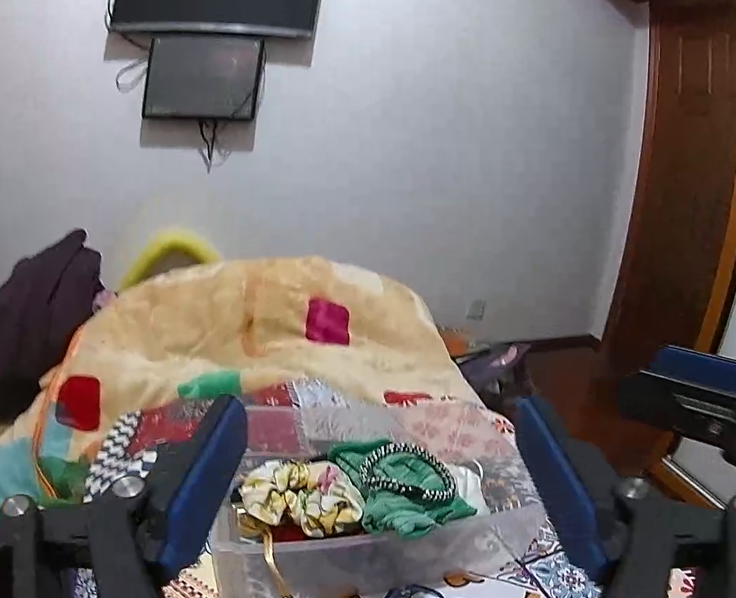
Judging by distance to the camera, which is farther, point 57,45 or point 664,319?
point 664,319

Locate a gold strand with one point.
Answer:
[274,571]

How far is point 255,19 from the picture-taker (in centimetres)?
119.5

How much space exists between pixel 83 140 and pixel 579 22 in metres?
2.234

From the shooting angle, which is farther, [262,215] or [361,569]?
[262,215]

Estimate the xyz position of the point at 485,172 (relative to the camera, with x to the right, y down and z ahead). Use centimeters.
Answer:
(49.7, -53.8, 172.9)

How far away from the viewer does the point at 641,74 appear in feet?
5.763

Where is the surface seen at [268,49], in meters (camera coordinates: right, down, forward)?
(-0.361, -0.881, 1.314)

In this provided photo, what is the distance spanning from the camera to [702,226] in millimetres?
1513

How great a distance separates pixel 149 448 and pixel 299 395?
22.0 centimetres

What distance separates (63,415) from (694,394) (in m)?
0.719

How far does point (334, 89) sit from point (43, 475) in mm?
1461

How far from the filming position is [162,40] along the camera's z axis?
112.6 centimetres

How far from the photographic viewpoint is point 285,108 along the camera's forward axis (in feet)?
4.629

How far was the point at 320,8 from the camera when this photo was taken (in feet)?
4.281

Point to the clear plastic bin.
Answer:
(383, 557)

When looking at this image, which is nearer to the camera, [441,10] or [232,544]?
[232,544]

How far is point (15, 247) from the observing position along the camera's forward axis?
124.0 centimetres

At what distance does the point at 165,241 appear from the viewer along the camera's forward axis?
4.670 feet
